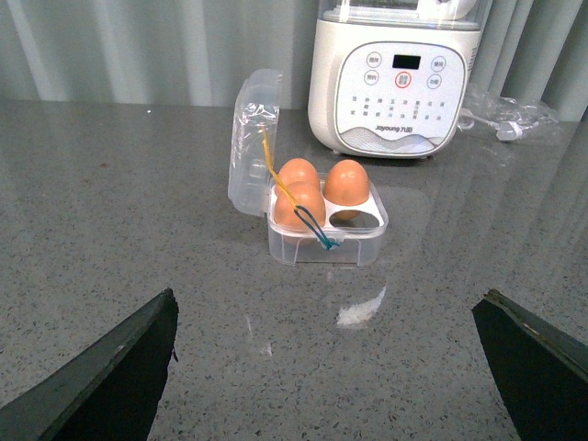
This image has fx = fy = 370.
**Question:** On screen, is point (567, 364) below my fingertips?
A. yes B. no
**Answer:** A

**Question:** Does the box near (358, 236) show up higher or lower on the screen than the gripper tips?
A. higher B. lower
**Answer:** A

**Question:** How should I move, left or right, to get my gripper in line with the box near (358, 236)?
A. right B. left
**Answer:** A

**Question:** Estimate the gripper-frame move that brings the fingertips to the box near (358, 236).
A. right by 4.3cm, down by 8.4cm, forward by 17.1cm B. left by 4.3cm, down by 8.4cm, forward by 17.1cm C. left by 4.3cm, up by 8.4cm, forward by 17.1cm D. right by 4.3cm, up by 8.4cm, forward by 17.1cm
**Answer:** A

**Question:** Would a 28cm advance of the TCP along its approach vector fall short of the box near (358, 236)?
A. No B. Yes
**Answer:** A

